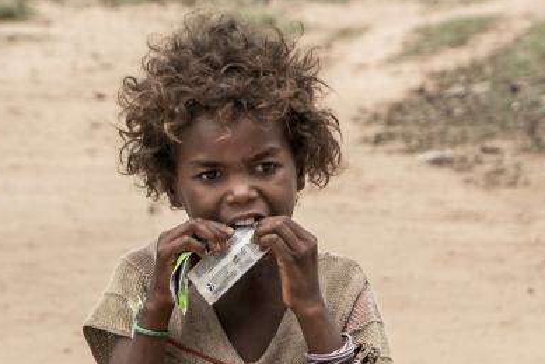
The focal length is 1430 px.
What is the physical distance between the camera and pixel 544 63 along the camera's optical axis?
1510 centimetres

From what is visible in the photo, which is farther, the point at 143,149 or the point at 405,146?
the point at 405,146

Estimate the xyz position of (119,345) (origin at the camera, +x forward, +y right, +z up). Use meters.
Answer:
(1.98, -0.21, -0.23)

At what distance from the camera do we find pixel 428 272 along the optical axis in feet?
26.2

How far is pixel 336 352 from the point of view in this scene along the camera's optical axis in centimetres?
181

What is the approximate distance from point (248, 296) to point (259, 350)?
0.08 metres

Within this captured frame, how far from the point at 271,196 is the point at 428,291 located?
5.70 meters

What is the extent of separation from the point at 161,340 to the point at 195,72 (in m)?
0.38

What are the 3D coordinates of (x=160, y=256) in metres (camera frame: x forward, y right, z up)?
(1.80, -0.14, -0.09)

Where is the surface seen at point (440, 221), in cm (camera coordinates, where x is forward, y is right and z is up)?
(953, 111, -27)

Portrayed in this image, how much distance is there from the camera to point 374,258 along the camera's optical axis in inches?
326

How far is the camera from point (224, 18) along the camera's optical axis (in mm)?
2084

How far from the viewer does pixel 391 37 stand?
19347 mm

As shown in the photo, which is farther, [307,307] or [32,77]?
[32,77]

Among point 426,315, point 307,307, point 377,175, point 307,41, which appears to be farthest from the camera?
point 307,41

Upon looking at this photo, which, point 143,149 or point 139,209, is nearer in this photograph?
point 143,149

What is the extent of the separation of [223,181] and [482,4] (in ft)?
64.9

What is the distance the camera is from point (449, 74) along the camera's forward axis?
15.8 metres

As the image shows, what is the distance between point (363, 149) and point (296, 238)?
10786 mm

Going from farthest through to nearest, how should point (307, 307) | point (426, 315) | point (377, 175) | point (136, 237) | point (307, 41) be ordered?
point (307, 41) > point (377, 175) > point (136, 237) > point (426, 315) > point (307, 307)

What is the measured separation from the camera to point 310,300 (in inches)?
71.0

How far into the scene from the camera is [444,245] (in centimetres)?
871

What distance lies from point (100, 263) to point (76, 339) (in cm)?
152
